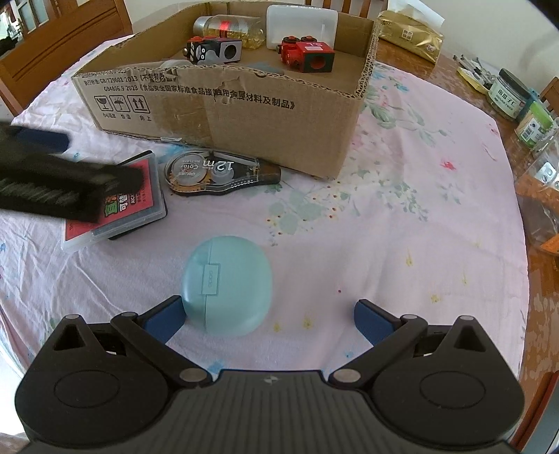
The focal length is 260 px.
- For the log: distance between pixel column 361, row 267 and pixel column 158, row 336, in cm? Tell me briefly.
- The Euclidean distance from pixel column 361, row 267 to pixel column 158, row 336 measures 13 centimetres.
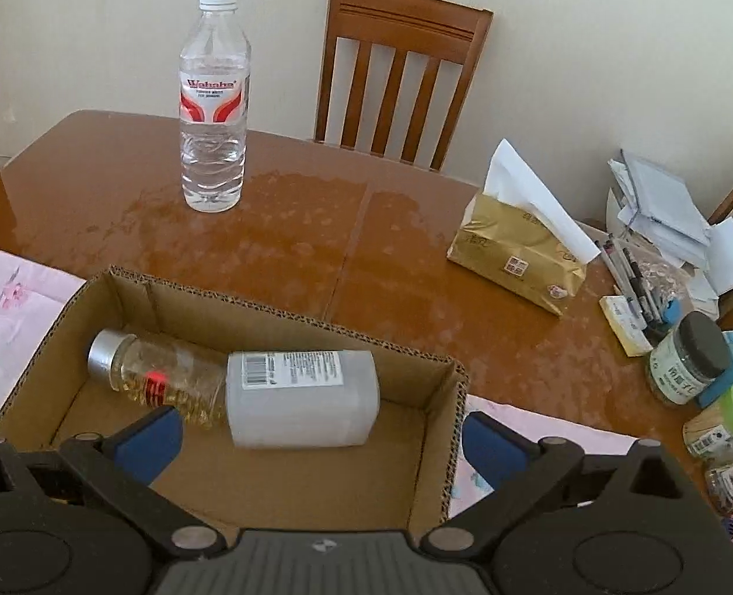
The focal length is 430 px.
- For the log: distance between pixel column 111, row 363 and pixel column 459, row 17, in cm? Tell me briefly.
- The Euclidean distance from pixel column 111, row 363 to pixel column 459, row 17 measures 101 centimetres.
